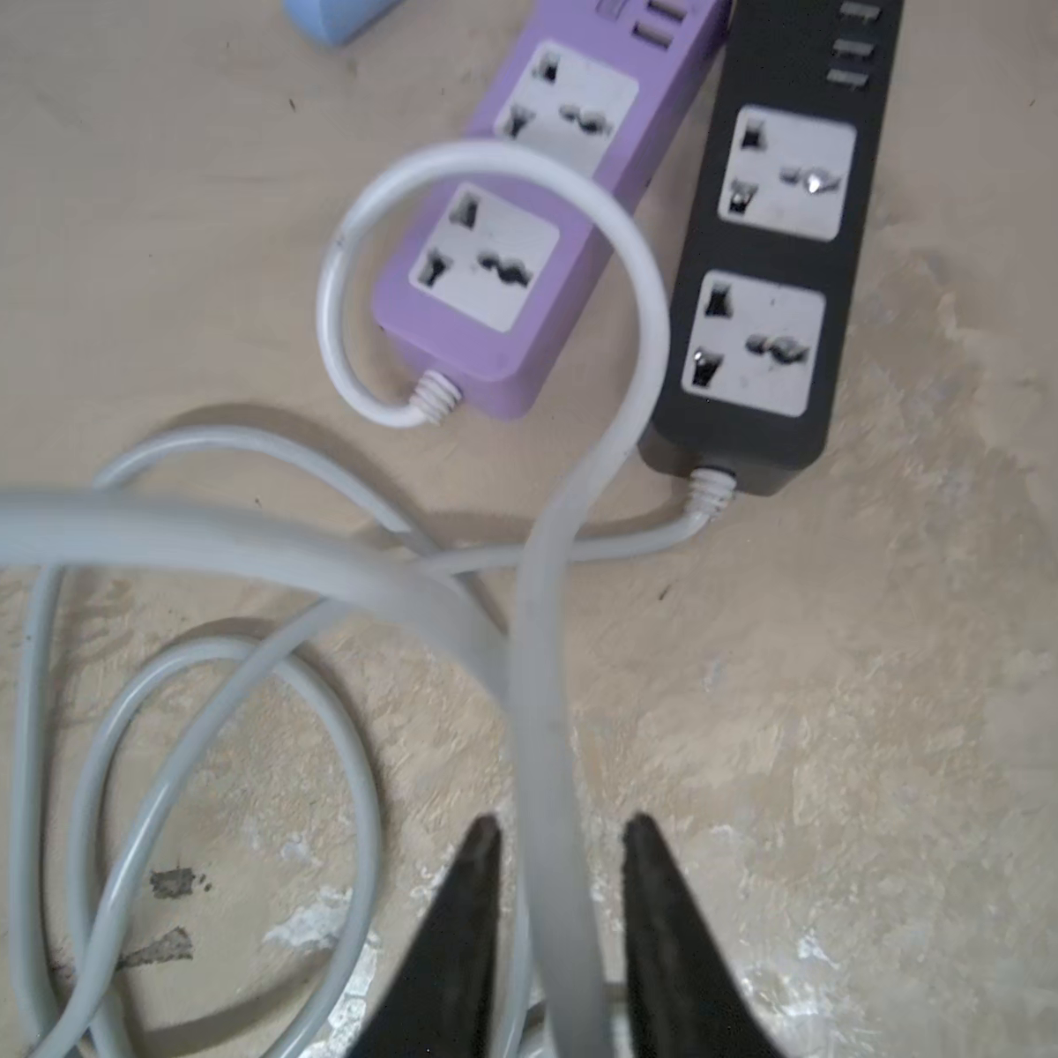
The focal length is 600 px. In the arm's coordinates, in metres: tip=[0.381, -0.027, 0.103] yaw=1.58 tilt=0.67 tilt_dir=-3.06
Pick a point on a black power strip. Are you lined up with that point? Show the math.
Black power strip: at (780, 248)
Going straight down, the gripper lands at: (566, 863)
Offset right in the image ≈ 0.057 m
Offset up in the image ≈ 0.136 m
Image right, in the arm's axes = (cos(yaw), sin(yaw)) = (cos(1.58), sin(1.58)) = (-0.009, 1.000)
Image up, in the arm's axes = (-sin(yaw), cos(yaw)) = (-1.000, -0.009)
Move = offset right × image right + offset up × image up = 0.057 × (-0.009, 1.000) + 0.136 × (-1.000, -0.009) = (-0.137, 0.056) m
Target = tip + move = (0.381, -0.027) + (-0.137, 0.056) = (0.244, 0.029) m
Length of the move = √((-0.137)² + 0.056²) = 0.148 m
Lined up (within 0.02 m)? 0.148 ≥ 0.02, so no
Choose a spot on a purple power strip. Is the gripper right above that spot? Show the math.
Purple power strip: at (495, 265)
Going straight down, the gripper lands at: (566, 863)
Offset right in the image ≈ -0.024 m
Offset up in the image ≈ 0.134 m
Image right, in the arm's axes = (cos(yaw), sin(yaw)) = (cos(1.58), sin(1.58)) = (-0.009, 1.000)
Image up, in the arm's axes = (-sin(yaw), cos(yaw)) = (-1.000, -0.009)
Move = offset right × image right + offset up × image up = -0.024 × (-0.009, 1.000) + 0.134 × (-1.000, -0.009) = (-0.134, -0.025) m
Target = tip + move = (0.381, -0.027) + (-0.134, -0.025) = (0.247, -0.052) m
Length of the move = √((-0.134)² + (-0.025)²) = 0.136 m
Lined up (within 0.02 m)? 0.136 ≥ 0.02, so no
